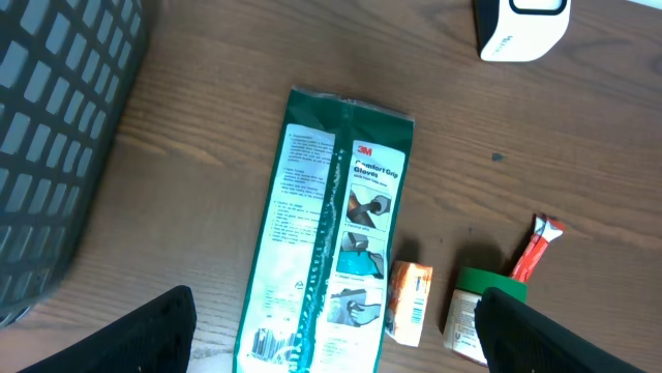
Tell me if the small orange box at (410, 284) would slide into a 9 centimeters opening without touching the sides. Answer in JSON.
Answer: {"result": true}
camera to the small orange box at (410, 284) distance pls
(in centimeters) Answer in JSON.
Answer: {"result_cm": 32.1}
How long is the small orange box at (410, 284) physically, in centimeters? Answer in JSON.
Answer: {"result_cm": 7.5}
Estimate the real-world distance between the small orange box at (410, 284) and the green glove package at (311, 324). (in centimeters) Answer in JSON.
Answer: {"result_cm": 10.0}
